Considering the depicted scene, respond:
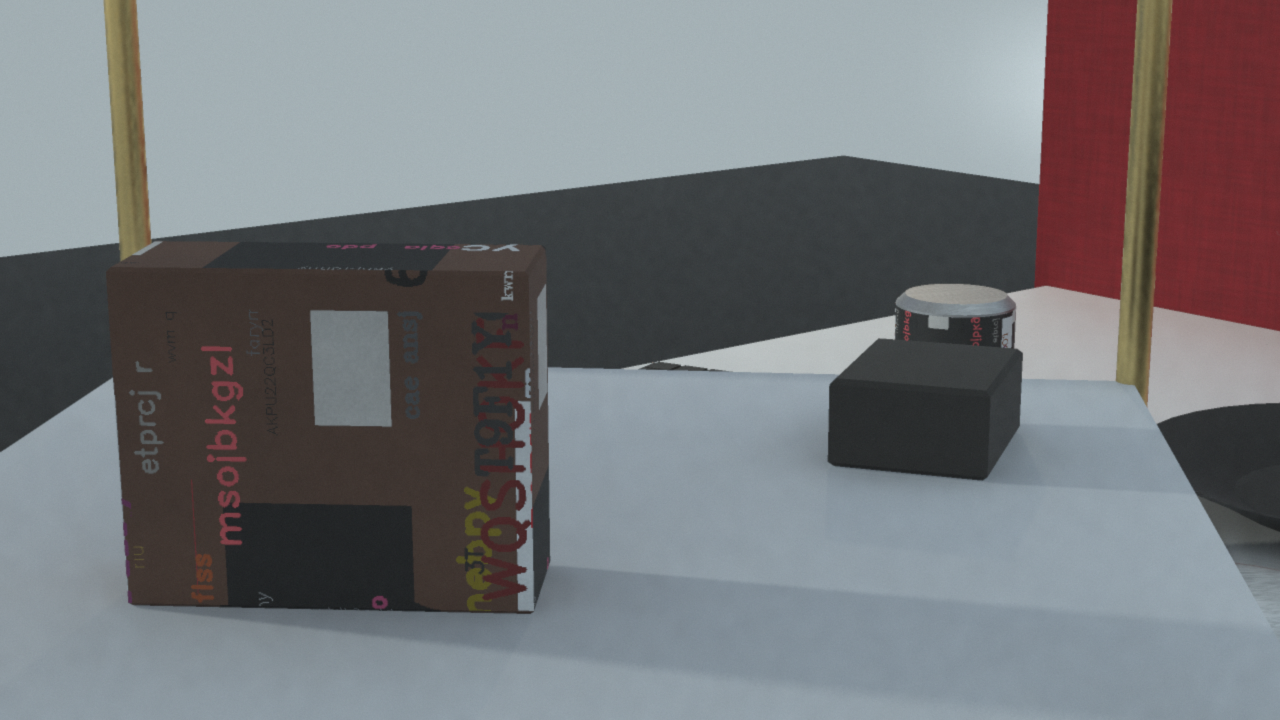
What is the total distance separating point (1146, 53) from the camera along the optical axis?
544 millimetres

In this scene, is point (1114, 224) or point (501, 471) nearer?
point (501, 471)

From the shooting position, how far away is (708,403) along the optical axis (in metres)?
0.55

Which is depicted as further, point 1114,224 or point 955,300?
point 1114,224

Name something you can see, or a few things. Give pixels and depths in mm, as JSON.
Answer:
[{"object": "box", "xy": [333, 425], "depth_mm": 381}]

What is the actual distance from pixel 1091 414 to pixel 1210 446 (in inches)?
22.14

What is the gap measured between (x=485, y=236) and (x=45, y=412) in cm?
205.7

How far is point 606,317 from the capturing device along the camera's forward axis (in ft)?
15.02

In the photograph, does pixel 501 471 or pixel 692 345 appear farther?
pixel 692 345

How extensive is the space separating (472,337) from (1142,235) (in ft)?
0.83

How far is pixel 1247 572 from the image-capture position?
33.58 inches

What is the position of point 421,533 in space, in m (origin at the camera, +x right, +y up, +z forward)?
(-0.043, -0.034, 0.386)

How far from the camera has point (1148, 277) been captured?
0.56m

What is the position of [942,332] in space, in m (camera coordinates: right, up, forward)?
(0.131, 0.012, 0.848)

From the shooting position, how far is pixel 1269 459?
106.6 centimetres

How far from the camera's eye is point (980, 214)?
6001 mm

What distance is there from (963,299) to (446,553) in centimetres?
50.9

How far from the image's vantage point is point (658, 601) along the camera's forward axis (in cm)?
39.6
